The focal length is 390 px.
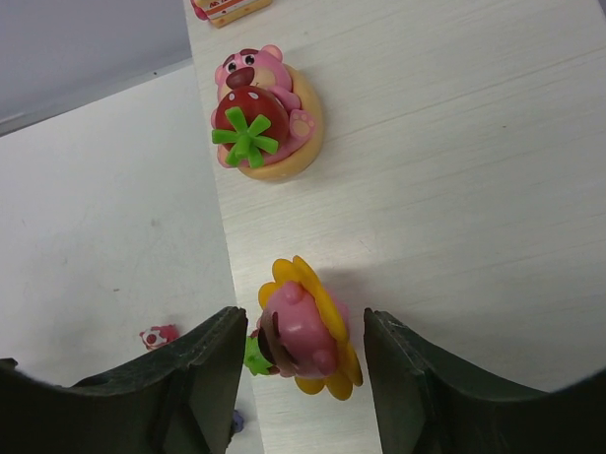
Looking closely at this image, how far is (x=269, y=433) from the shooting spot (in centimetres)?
18.3

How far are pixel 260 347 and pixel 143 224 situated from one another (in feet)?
1.811

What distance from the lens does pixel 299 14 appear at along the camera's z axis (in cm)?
20.3

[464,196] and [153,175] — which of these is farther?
[153,175]

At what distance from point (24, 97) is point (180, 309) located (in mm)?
478

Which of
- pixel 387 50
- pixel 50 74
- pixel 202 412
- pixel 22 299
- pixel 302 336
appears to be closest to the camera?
pixel 202 412

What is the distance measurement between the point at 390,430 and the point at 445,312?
2.77 inches

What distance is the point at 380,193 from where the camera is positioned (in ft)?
0.588

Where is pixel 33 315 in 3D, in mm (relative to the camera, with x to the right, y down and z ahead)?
(-481, 158, 684)

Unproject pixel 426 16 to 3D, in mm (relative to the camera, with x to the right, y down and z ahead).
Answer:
(59, -100, 183)

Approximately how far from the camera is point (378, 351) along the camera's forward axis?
0.123m

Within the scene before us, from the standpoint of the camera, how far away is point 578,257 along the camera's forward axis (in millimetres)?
153

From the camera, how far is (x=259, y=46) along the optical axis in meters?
0.209

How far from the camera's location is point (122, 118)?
668 mm

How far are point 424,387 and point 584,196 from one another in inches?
4.97

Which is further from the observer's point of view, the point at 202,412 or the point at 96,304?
the point at 96,304

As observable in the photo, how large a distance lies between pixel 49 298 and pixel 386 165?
0.712 metres

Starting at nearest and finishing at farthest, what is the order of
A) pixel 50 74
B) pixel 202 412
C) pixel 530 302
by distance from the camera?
pixel 202 412
pixel 530 302
pixel 50 74

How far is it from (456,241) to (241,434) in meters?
0.514

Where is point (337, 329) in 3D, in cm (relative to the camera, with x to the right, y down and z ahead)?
(1.1, 3.4, 12.8)

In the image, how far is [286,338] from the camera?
0.431 ft

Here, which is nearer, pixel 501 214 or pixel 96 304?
pixel 501 214

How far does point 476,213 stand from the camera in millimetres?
166
